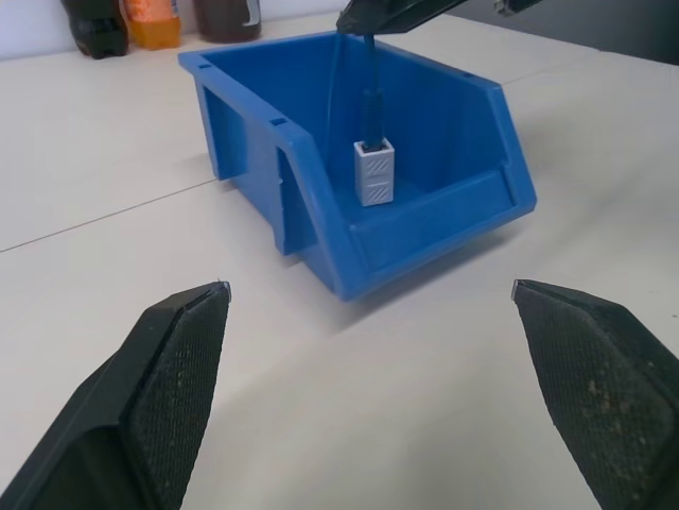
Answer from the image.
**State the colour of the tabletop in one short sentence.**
The tabletop is white.

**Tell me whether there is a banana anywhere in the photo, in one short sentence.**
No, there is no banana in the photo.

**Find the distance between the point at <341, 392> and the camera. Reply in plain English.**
180 millimetres or so.

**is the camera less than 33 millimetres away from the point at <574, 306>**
Nope.

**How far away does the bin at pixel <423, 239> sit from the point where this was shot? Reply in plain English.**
The bin at pixel <423, 239> sits about 201 millimetres away.

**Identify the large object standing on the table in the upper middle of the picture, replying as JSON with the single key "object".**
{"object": "blue plastic storage bin"}

